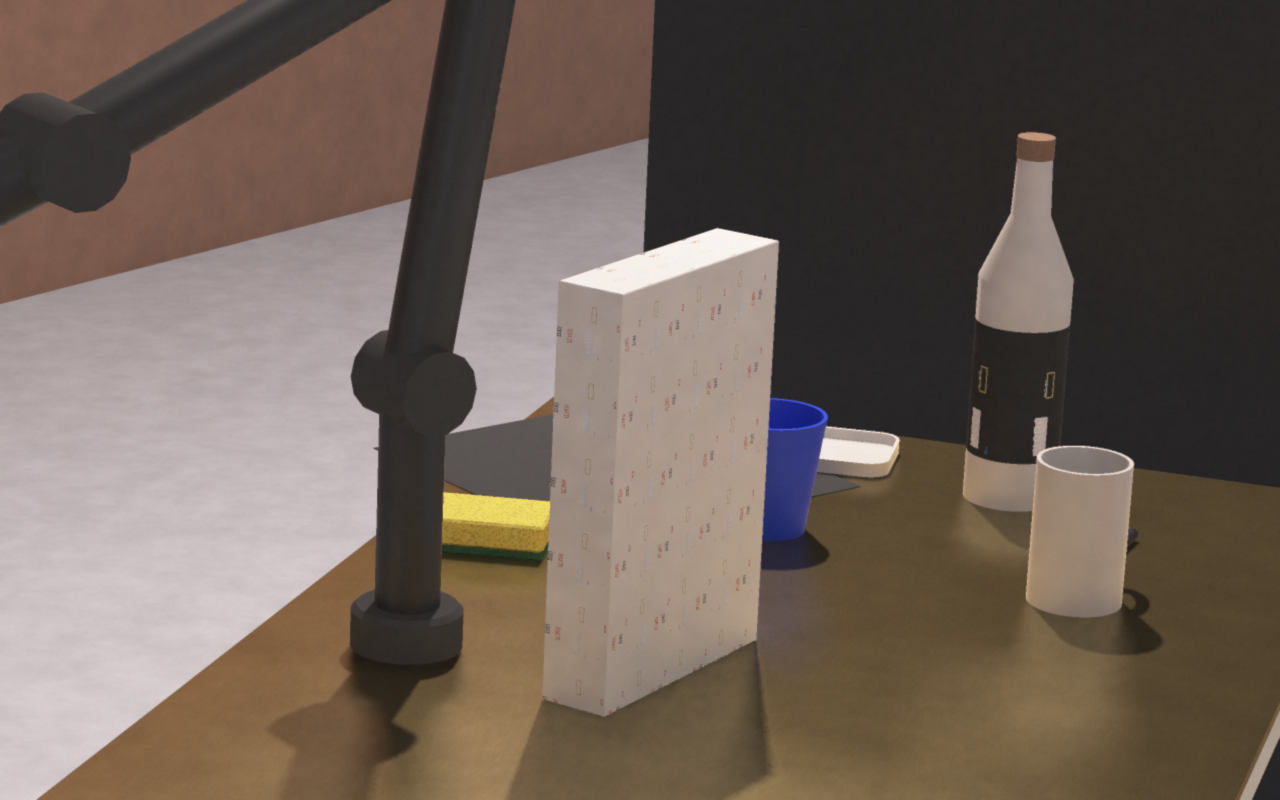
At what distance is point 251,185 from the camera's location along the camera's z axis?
6.448 meters

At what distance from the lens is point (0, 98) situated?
5.908 metres

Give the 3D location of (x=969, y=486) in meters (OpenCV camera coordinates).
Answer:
(0.268, 0.070, 2.997)

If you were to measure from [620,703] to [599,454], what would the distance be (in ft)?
0.598

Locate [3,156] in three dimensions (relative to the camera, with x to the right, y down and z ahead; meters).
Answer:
(-0.380, -0.145, 2.204)

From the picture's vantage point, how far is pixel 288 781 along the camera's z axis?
237.8 cm

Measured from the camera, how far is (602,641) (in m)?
2.495

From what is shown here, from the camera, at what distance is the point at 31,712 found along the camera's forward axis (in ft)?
14.155

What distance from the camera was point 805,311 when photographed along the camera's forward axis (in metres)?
3.439

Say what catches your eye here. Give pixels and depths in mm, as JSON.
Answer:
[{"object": "mug", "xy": [1079, 531], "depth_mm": 2725}, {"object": "box", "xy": [657, 467], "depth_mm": 2503}]

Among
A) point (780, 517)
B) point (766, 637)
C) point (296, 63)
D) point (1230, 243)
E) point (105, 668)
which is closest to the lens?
point (766, 637)

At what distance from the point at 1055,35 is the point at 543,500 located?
697 millimetres

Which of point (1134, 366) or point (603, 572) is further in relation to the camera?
point (1134, 366)

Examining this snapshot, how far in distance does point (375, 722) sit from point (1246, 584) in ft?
2.416

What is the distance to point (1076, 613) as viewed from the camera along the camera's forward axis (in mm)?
2744

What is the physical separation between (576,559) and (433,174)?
0.280 metres

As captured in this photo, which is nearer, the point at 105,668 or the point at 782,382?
the point at 782,382

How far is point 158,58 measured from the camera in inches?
89.44
